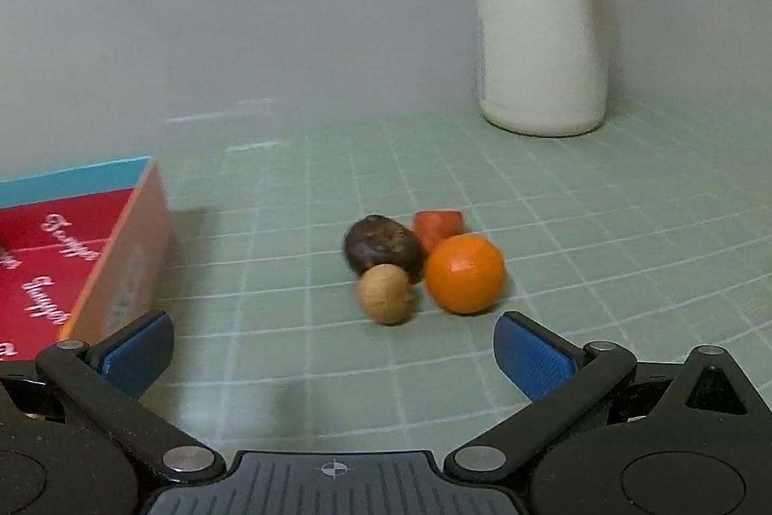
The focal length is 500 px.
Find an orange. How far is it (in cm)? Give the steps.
Location: (465, 273)
Endpoints: (456, 235), (475, 315)
Size in the image = sqrt((475 - 456)^2 + (315 - 235)^2) = 82 px
Actual size ≈ 3.9 cm
Distance = focal length * actual size / size in the image = 500 * 3.9 / 82 = 23.8 cm
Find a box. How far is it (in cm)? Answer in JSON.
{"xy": [123, 262], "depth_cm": 22.5}
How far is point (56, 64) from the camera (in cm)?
50.7
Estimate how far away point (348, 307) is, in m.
0.250
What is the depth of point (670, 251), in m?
0.245
